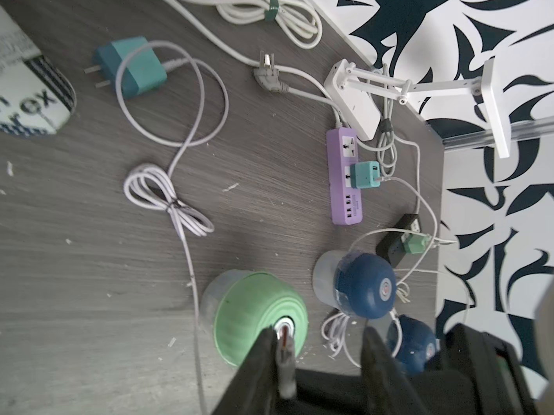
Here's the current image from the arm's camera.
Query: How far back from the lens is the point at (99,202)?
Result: 27.4 centimeters
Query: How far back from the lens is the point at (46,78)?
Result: 22.3 centimeters
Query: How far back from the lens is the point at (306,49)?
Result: 42.9 centimeters
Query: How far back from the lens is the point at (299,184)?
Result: 41.7 centimeters
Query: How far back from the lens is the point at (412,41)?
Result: 50.8 centimeters
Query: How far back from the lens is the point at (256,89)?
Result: 37.4 centimeters
